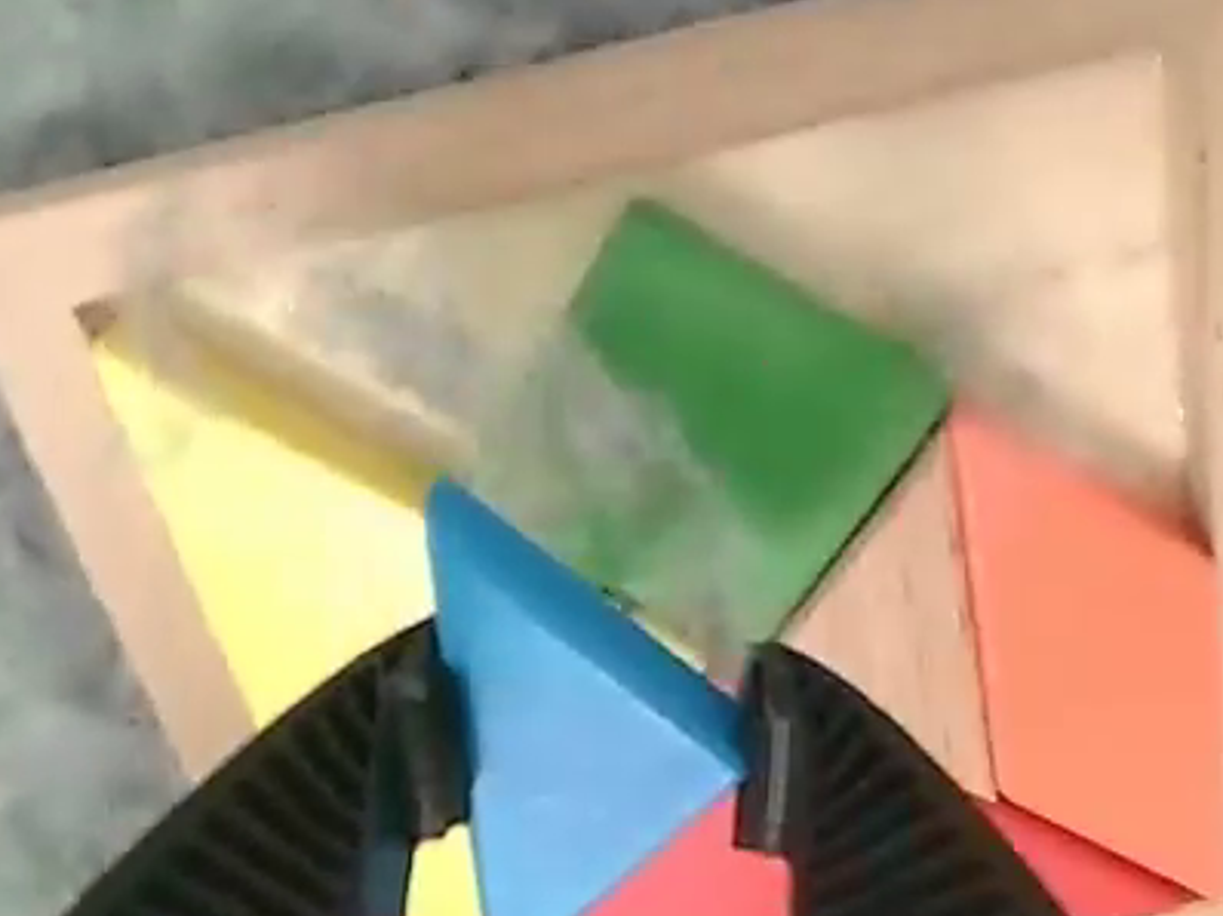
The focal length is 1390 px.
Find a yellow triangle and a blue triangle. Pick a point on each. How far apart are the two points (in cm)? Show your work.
Yellow triangle: at (296, 527), depth ≈ 14.5 cm
Blue triangle: at (603, 742), depth ≈ 11.9 cm
Offset across the image ≈ 3.6 cm
Depth offset = 14.5 − 11.9 = 2.6 cm
Distance = √(offset across the image² + depth offset²) = √(3.6² + 2.6²) = 4.4 cm
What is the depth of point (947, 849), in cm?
10.0
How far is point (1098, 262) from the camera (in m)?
0.13
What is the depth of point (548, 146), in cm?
12.7
